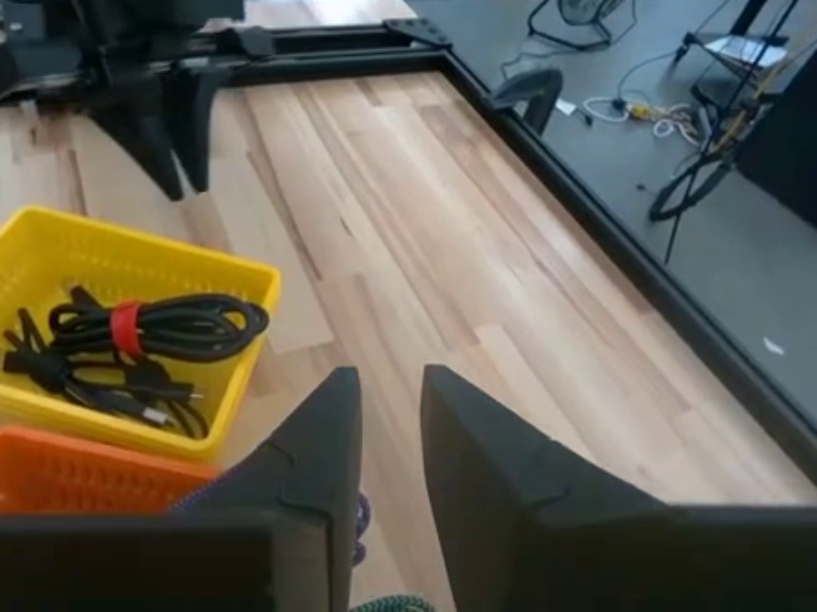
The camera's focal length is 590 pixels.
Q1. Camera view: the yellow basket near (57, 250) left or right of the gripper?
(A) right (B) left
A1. (B) left

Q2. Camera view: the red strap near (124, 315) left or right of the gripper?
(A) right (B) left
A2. (B) left

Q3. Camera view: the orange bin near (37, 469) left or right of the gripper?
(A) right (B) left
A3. (B) left

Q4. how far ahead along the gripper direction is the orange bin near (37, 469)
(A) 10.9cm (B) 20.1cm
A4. (A) 10.9cm

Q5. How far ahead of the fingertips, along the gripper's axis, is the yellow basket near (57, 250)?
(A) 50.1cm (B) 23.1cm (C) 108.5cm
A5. (B) 23.1cm

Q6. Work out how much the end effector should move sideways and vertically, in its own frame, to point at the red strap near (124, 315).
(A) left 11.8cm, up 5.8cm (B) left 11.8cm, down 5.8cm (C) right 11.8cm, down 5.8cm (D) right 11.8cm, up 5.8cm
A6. (B) left 11.8cm, down 5.8cm

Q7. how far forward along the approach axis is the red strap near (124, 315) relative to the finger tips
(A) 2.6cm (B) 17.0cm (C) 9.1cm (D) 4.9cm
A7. (B) 17.0cm

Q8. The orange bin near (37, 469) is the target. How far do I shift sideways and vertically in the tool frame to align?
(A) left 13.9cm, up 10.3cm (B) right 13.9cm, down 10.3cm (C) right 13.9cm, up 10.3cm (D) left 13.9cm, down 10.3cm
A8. (D) left 13.9cm, down 10.3cm

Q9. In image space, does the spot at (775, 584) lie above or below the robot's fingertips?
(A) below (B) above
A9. (A) below

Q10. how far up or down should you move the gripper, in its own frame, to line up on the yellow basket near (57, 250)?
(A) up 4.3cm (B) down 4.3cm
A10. (B) down 4.3cm

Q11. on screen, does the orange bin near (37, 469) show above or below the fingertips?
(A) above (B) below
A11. (B) below

